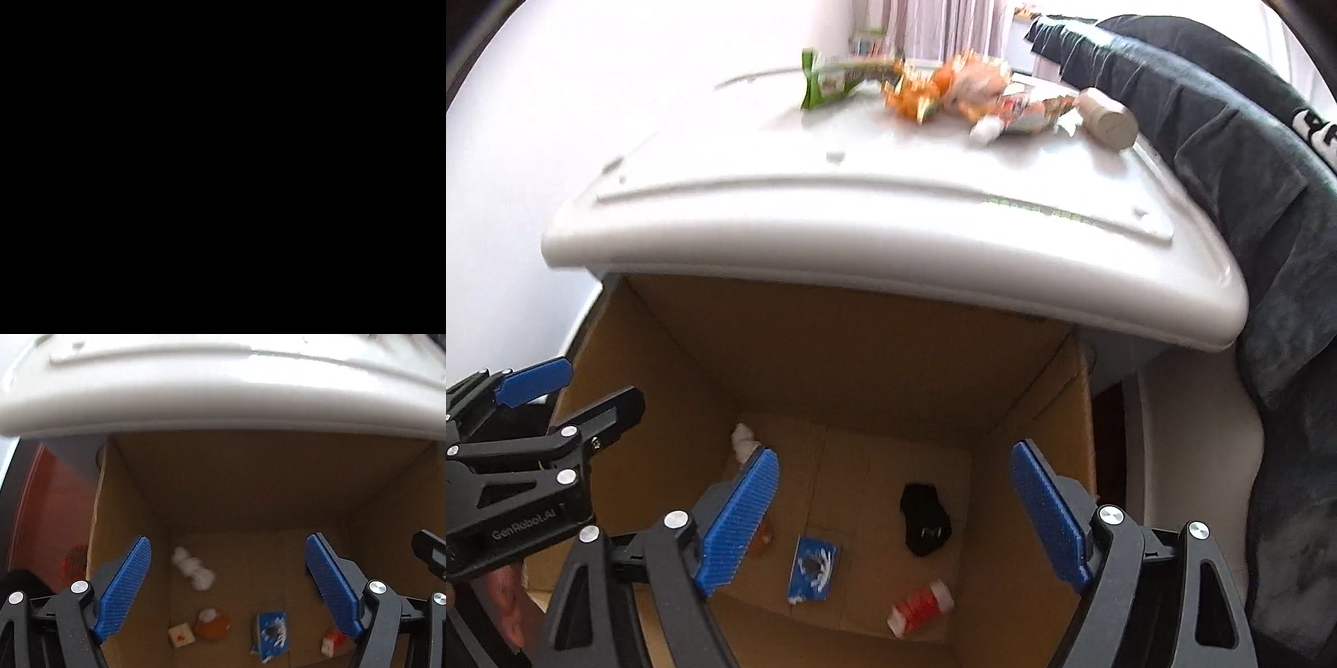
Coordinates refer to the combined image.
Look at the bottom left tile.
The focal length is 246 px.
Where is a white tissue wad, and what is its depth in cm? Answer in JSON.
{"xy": [195, 569], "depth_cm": 39.1}
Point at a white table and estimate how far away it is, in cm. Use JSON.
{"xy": [228, 377], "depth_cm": 14.9}
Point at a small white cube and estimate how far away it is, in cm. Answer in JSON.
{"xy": [181, 635], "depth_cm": 32.6}
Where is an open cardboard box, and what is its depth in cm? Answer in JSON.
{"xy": [308, 477], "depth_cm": 26.9}
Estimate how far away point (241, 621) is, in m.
0.360
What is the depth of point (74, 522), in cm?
44.0
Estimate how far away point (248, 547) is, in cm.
42.7
